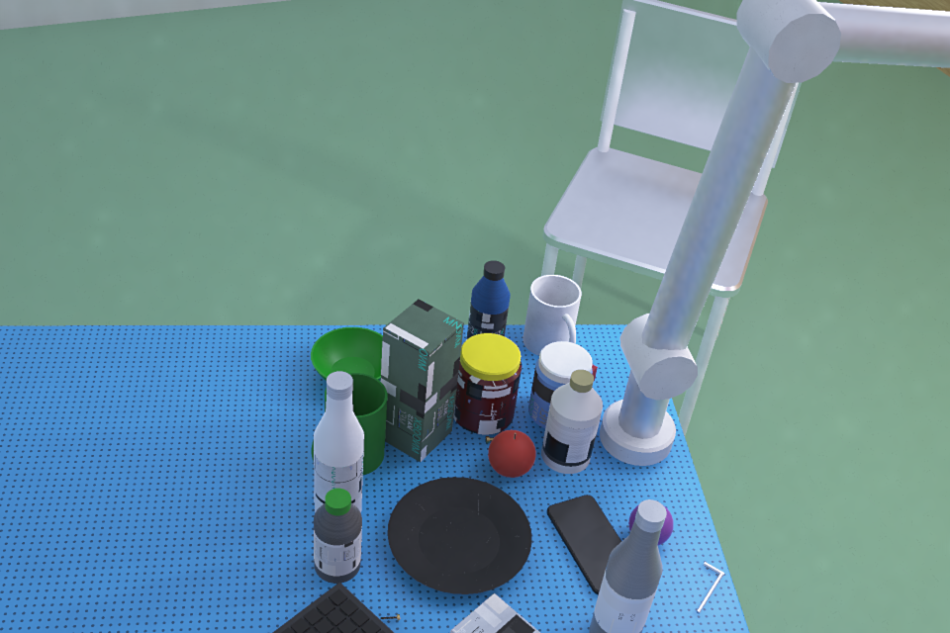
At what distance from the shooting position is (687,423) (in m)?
2.534

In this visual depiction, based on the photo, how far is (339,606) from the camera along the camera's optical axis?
126.4 cm

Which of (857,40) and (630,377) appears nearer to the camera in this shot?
(857,40)

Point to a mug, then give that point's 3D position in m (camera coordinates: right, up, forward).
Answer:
[548,316], at (0.108, -0.001, 1.592)

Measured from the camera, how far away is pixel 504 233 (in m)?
3.110

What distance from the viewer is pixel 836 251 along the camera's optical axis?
10.469 ft

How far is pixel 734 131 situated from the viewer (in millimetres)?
1185

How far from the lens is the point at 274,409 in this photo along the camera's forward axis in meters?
1.512

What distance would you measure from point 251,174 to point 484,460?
1.968 meters

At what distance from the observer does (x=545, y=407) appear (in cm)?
149.9

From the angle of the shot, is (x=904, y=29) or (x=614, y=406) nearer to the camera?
(x=904, y=29)

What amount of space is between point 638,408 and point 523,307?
4.693ft

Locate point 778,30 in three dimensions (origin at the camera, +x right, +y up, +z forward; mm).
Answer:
(303, 286, 1084)

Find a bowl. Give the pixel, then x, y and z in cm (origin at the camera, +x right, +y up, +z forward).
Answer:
(348,352), at (-18.6, -5.3, 160.1)

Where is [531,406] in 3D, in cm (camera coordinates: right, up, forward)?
(8.0, -12.7, 152.7)

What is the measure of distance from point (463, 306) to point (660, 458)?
55.43 inches

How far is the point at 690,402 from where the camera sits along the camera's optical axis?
248.5 cm

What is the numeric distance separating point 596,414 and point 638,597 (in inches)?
11.32

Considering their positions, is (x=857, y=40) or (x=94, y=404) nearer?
(x=857, y=40)
